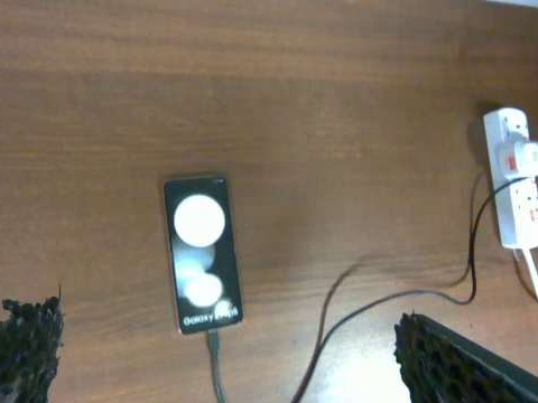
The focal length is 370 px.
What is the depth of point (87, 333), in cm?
35.7
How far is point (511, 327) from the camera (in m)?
0.53
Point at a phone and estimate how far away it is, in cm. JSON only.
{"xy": [206, 281], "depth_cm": 39.3}
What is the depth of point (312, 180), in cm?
45.3
